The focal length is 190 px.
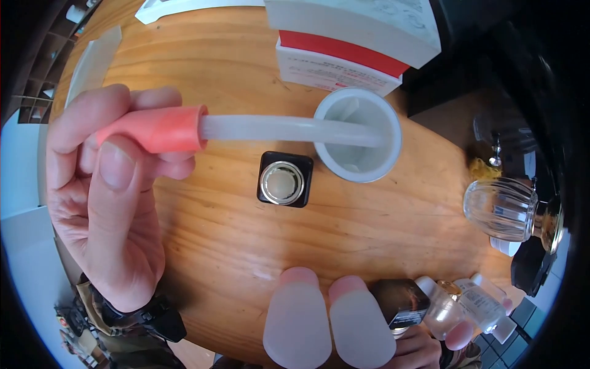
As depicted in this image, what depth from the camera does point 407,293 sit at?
10.9 centimetres

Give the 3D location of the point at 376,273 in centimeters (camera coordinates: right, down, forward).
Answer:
(7.7, 7.7, 13.7)

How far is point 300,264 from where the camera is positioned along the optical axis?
0.140m

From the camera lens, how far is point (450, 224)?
128 millimetres

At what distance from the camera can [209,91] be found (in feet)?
0.424

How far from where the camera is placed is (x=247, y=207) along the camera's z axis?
0.136m

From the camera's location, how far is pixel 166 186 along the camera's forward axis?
0.136 metres

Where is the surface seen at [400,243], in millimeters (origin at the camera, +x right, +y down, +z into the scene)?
(95, 50, 133)

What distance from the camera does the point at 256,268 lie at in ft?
0.463

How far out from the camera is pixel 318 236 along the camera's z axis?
0.136 m

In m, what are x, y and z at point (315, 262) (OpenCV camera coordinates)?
(0.022, 0.062, 0.139)

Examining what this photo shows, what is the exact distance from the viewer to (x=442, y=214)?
128 mm
